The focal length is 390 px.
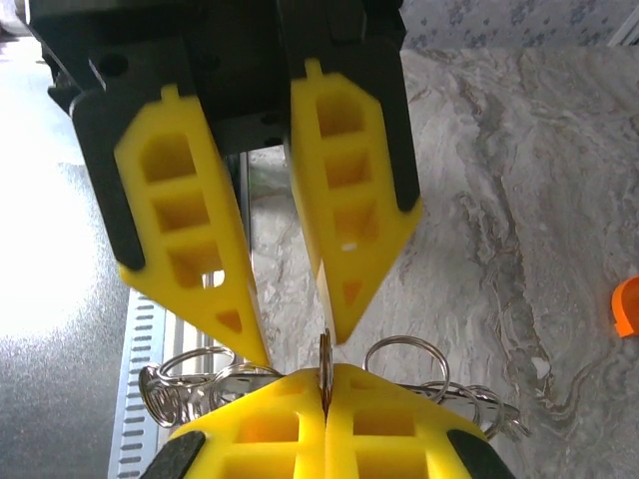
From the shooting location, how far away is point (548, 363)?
0.40 m

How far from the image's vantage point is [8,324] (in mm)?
391

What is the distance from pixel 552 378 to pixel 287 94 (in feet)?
1.40

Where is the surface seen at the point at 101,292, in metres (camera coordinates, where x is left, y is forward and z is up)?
(0.235, 0.414, -0.057)

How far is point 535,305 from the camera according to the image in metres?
0.43

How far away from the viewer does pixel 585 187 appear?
525 millimetres

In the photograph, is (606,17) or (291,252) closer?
(291,252)

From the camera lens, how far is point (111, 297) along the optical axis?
0.41 metres

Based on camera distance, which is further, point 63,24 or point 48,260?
point 48,260

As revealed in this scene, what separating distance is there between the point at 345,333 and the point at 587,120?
2.210 ft

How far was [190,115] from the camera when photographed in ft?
0.27

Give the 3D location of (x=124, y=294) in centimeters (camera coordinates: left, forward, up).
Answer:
(21.0, 41.5, -5.9)

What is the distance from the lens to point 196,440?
2.43 inches

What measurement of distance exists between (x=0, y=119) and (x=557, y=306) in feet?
2.44

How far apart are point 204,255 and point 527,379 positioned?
0.41 m

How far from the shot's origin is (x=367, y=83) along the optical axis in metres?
0.09

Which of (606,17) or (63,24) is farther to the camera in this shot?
(606,17)

